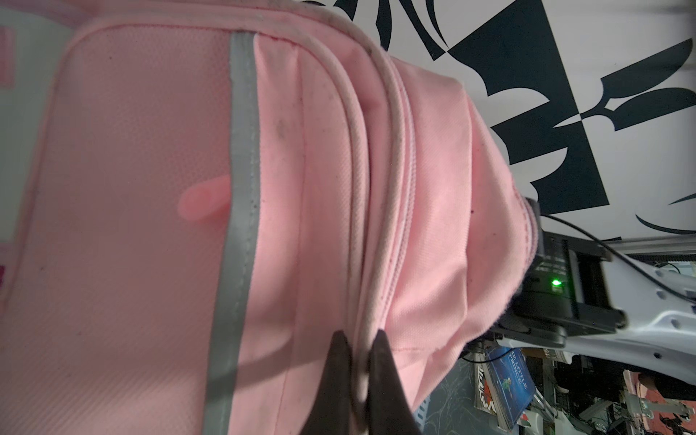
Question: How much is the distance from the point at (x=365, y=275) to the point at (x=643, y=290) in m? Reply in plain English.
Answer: Around 0.219 m, point to point.

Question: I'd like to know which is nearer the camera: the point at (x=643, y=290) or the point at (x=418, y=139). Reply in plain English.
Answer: The point at (x=418, y=139), it seems.

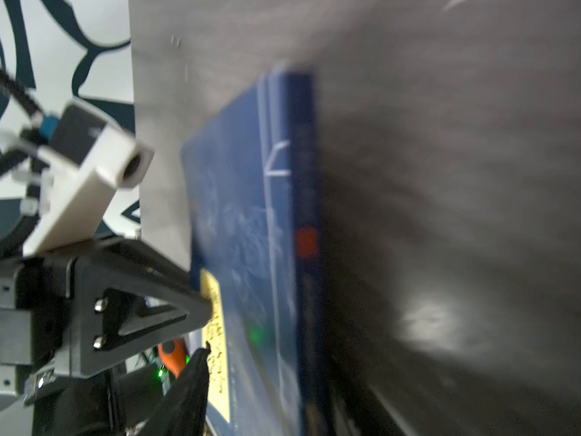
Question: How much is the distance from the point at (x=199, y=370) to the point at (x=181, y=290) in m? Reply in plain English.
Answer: Around 0.078 m, point to point.

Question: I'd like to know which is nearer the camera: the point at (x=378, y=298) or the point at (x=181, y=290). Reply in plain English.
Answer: The point at (x=378, y=298), it seems.

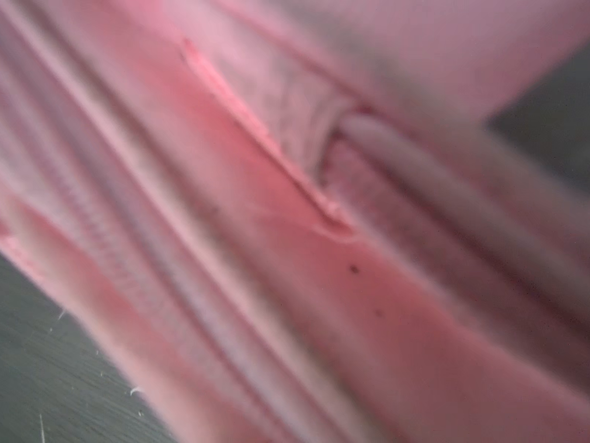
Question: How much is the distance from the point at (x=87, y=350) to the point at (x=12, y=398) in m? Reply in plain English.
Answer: Around 0.100 m, point to point.

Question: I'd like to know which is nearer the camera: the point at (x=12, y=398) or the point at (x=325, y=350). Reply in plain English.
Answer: The point at (x=325, y=350), it seems.

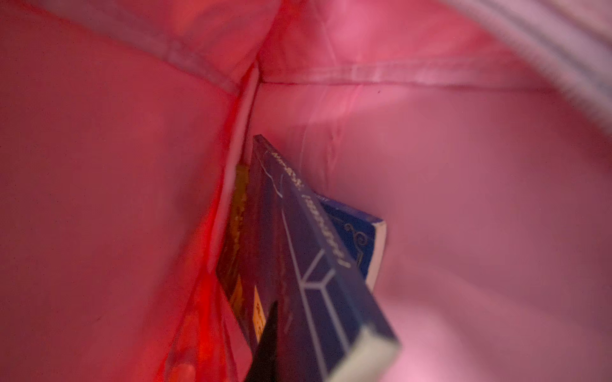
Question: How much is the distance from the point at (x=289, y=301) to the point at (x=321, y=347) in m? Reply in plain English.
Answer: Around 0.023 m, point to point.

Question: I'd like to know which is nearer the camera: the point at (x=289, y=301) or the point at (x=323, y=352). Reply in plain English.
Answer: The point at (x=323, y=352), it seems.

